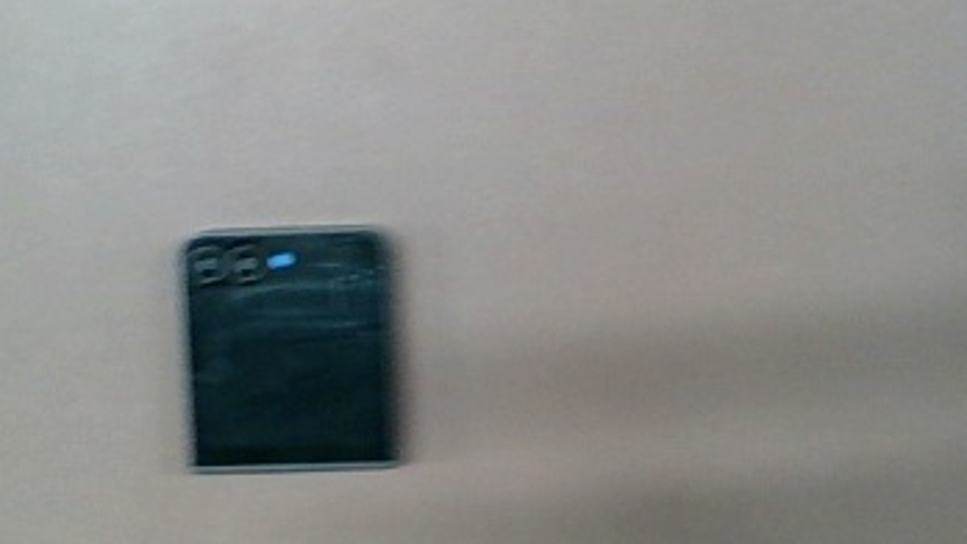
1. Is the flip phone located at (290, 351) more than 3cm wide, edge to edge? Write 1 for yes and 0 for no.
1
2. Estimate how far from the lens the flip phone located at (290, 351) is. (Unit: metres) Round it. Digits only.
0.37
